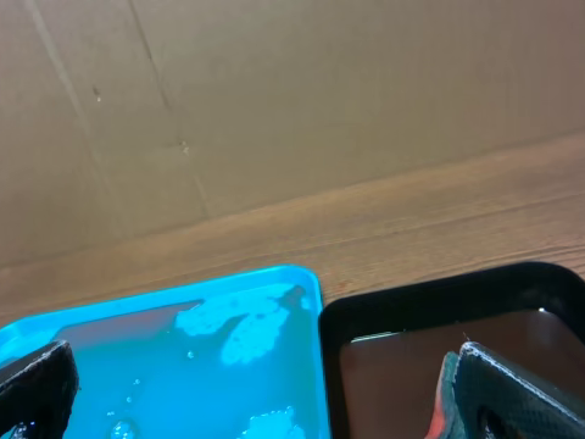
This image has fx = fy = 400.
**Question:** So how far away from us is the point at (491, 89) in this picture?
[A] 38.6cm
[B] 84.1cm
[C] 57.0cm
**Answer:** C

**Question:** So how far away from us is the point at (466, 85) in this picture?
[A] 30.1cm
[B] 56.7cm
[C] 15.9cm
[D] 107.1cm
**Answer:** B

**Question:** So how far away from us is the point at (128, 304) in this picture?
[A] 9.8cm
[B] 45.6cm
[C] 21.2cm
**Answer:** B

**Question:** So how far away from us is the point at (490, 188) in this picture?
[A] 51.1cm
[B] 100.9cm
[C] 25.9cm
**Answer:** A

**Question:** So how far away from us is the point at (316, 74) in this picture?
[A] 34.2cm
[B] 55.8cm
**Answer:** B

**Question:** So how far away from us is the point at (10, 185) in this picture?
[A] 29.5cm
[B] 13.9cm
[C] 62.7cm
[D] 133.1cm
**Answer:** C

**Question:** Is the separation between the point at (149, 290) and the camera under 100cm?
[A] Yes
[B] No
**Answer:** A

